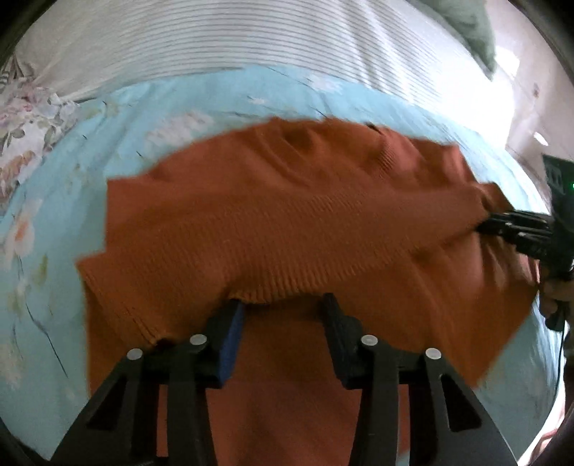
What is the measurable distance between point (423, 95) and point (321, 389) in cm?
56.9

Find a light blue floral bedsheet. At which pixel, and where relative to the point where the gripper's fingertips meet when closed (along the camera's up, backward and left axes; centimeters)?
(107, 136), offset (16.0, -5.1, 21.0)

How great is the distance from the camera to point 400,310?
0.111 meters

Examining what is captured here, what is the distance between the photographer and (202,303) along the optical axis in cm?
10.1

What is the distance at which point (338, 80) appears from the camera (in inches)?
11.95

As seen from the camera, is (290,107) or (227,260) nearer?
(227,260)

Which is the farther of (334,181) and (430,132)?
(430,132)

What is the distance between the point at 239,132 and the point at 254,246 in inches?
5.22

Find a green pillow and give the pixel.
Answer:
(473, 25)

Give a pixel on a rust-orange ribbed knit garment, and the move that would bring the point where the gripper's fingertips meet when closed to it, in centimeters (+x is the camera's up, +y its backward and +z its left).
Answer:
(272,222), offset (4.5, 0.8, 0.5)

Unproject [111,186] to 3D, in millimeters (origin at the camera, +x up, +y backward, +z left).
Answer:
(41, -127, 130)

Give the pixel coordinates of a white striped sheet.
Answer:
(251, 43)

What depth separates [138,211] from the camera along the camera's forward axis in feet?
0.404

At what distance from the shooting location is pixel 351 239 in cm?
12.2

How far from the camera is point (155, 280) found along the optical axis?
0.098m

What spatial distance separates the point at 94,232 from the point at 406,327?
23.2 centimetres

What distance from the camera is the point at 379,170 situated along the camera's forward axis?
19.8 cm

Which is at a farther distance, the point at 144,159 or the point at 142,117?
the point at 142,117

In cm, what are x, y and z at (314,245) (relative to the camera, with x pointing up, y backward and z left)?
(-0.3, -11.9, -1.7)

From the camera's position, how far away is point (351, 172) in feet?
0.610

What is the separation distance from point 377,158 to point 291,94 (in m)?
0.152
